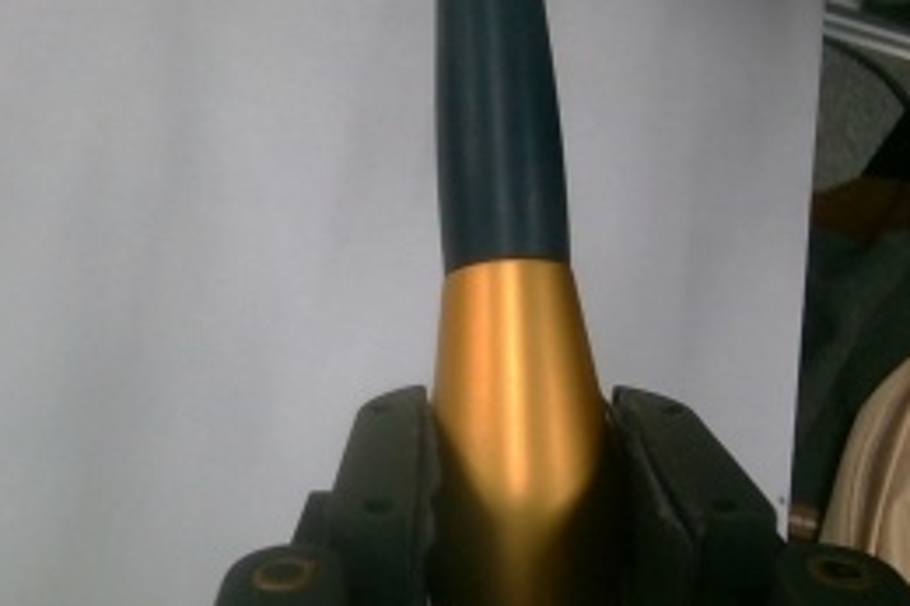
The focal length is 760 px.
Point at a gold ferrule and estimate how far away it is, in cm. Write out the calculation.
Location: (523, 576)
Opposite edges: (442, 455), (607, 455)
Apparent size = 607 - 442 = 165 px
Real size ~ 1.8 cm
Depth = focal length * real size / apparent size = 760 * 1.8 / 165 = 8.3 cm
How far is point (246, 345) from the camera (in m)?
0.207
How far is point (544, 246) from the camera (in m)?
0.081
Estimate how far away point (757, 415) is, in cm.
22.6
